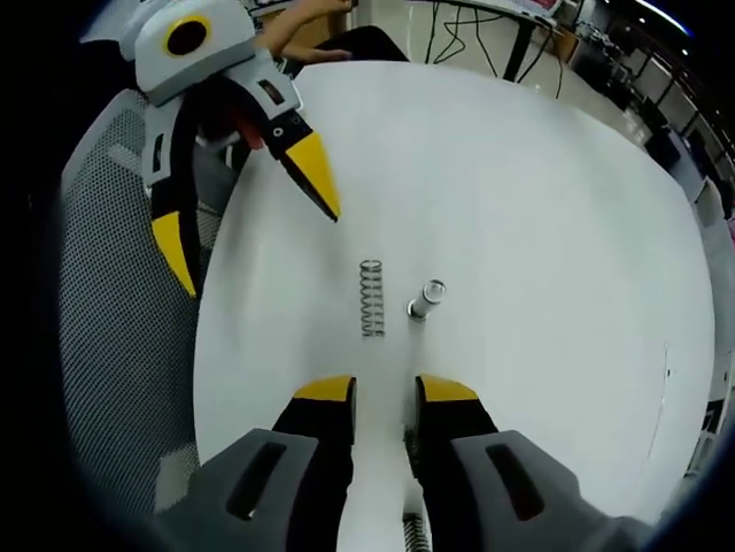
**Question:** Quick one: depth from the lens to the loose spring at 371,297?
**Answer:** 17.1 cm

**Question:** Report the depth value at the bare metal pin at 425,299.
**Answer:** 11.5 cm

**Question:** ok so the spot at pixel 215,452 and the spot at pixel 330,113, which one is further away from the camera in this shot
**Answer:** the spot at pixel 330,113

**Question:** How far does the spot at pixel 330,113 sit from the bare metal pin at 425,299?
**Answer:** 25.1 cm

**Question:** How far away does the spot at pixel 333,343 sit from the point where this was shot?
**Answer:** 16.2 cm

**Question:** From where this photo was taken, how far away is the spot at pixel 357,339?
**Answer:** 16.3 cm

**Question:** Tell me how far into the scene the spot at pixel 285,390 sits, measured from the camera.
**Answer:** 15.1 cm

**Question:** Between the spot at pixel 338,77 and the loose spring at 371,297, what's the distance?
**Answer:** 32.9 cm

